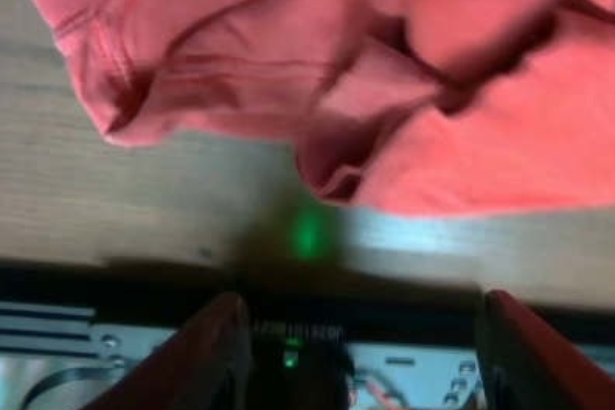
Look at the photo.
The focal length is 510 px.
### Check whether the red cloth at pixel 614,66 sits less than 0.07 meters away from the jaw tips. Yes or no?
no

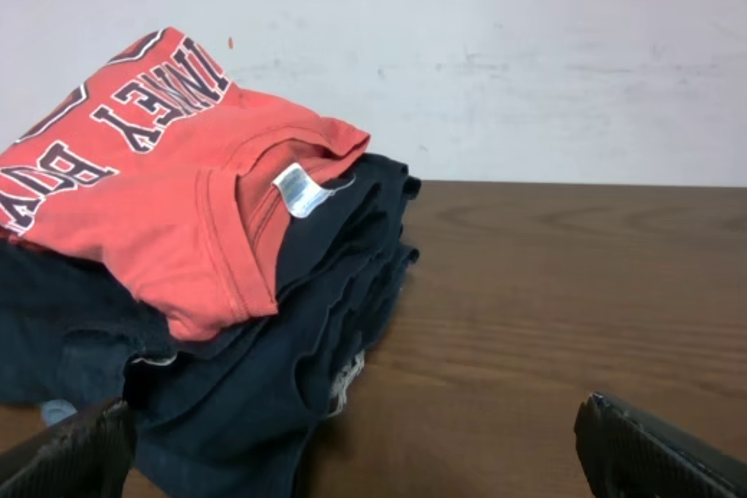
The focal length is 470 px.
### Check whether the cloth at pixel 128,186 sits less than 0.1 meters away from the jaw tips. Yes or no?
no

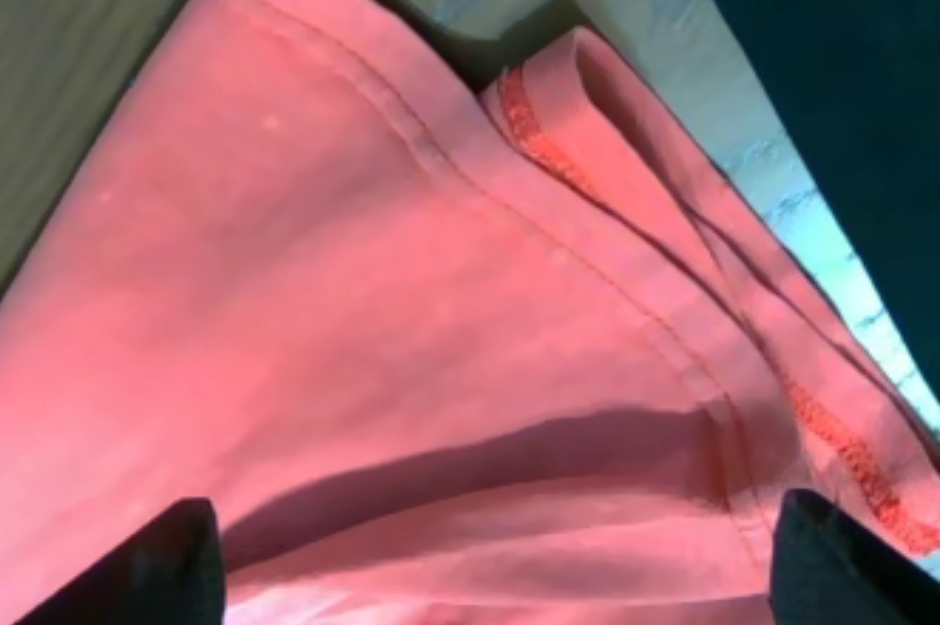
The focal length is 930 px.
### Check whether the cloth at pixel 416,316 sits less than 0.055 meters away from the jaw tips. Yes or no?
no

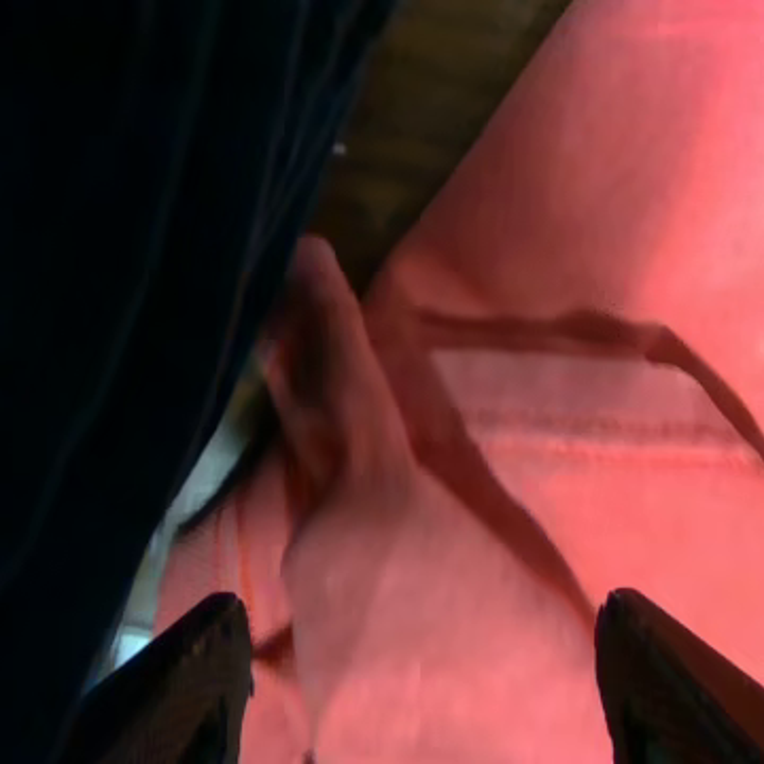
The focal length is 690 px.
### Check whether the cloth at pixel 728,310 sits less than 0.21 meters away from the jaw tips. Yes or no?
yes

